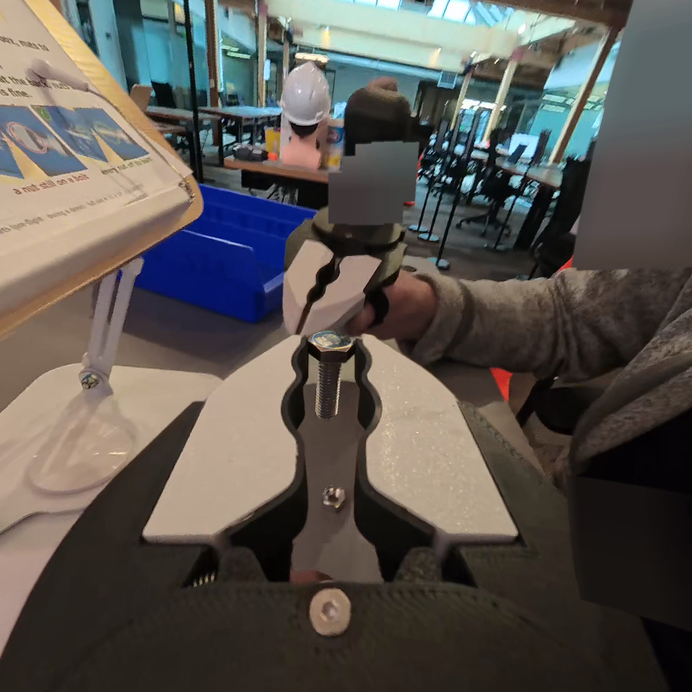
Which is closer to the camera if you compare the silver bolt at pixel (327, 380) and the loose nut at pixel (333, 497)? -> The silver bolt
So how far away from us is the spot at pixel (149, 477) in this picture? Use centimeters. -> 6.9 cm
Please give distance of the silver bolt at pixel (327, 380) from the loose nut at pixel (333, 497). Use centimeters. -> 15.4 cm
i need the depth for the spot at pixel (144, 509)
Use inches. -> 2.5 in
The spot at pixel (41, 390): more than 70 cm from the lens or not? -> No
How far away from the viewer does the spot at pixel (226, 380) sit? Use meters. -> 0.099 m
